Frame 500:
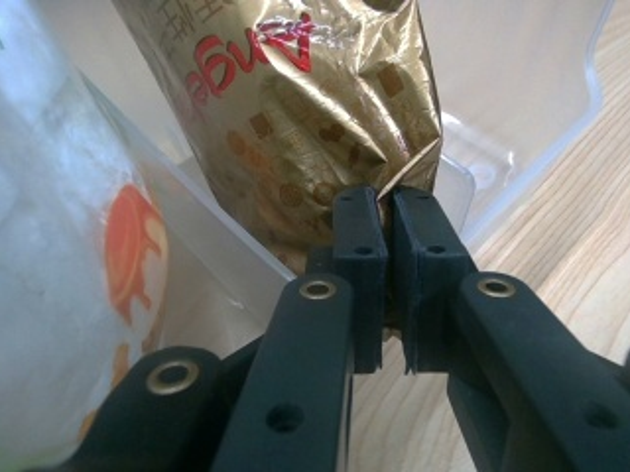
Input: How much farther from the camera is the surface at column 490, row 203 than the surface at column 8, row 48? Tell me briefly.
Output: Estimated 8.2cm.
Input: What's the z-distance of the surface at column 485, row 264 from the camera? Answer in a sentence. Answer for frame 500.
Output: The depth is 16.5cm.
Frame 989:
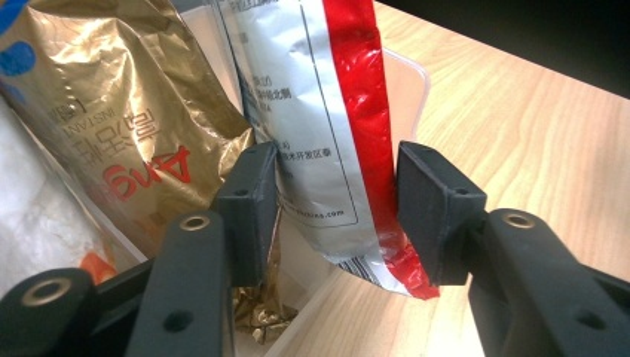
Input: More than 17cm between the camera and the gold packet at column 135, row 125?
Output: no
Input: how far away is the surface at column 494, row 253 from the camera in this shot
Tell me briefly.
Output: About 6.6cm from the camera.
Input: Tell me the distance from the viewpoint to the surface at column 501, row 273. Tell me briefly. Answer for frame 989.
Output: 6.3cm, roughly.
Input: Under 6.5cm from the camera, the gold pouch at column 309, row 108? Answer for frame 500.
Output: no
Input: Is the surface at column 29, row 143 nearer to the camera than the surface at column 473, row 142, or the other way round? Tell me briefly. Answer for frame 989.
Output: The surface at column 29, row 143, I think.
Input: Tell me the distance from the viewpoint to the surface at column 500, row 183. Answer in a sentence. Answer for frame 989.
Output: That's 24.0cm.
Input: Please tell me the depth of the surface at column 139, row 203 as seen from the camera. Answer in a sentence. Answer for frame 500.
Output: I'd say 12.0cm.
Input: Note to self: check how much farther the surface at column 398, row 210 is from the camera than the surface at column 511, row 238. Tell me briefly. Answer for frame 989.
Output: 4.1cm farther.
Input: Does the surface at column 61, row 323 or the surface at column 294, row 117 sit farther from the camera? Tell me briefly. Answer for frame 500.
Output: the surface at column 294, row 117
